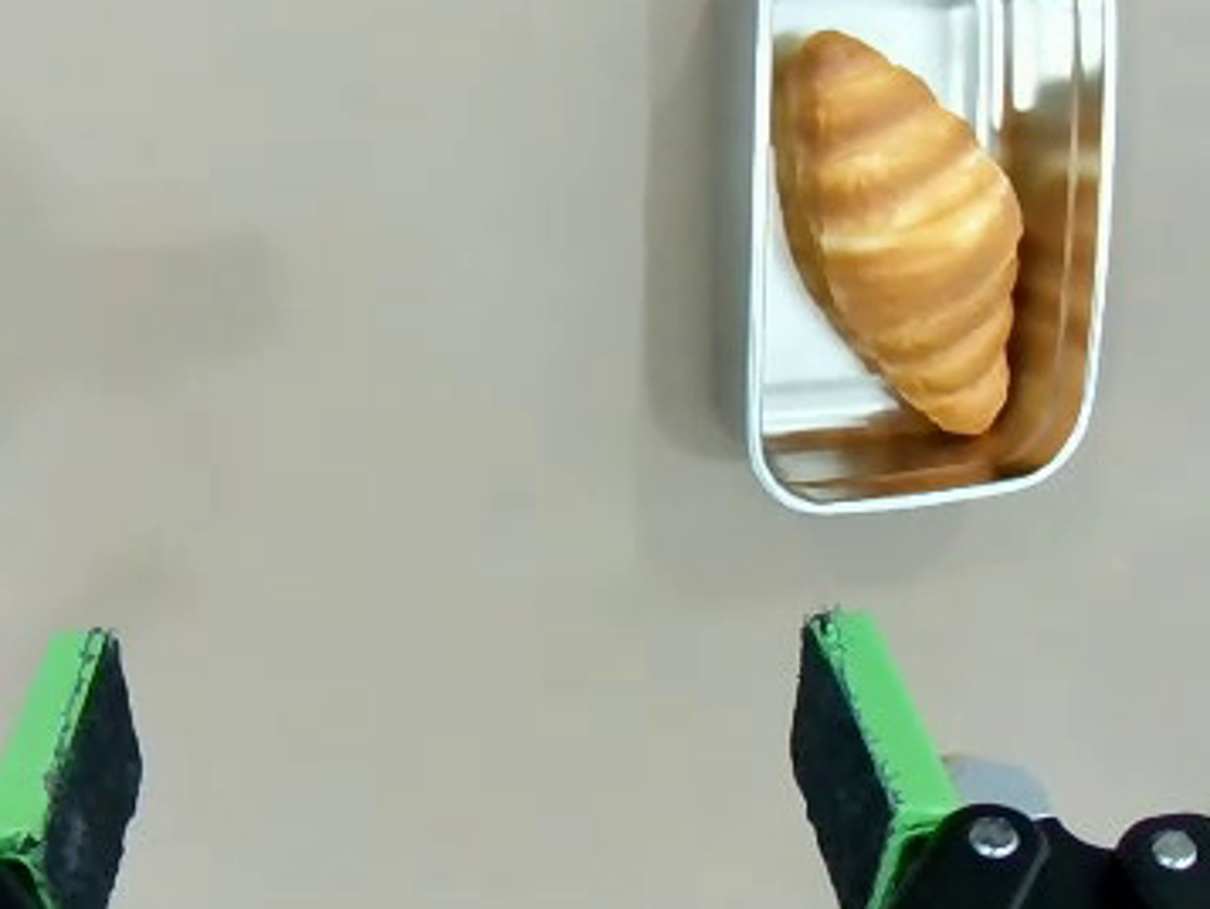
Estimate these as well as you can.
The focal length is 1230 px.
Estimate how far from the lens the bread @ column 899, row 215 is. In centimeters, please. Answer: 36.6 cm
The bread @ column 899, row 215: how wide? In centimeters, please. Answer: 7.2 cm
